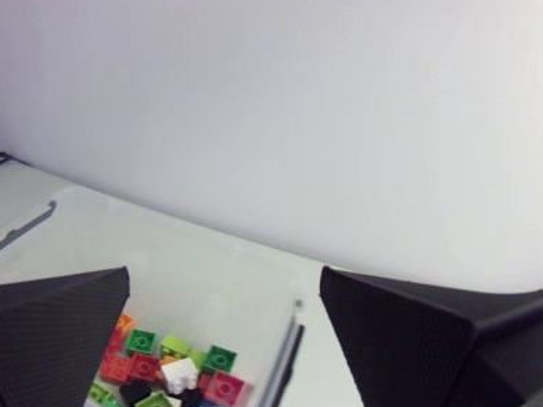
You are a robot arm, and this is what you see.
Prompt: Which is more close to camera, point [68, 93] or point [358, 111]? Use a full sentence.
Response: Comparing point [68, 93] with point [358, 111], the nearer to the camera is point [358, 111].

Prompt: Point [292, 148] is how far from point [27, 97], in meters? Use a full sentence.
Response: The distance separating point [27, 97] and point [292, 148] is roughly 0.649 m.

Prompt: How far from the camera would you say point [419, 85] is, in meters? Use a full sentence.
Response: The distance between the lens and point [419, 85] is 0.403 m.

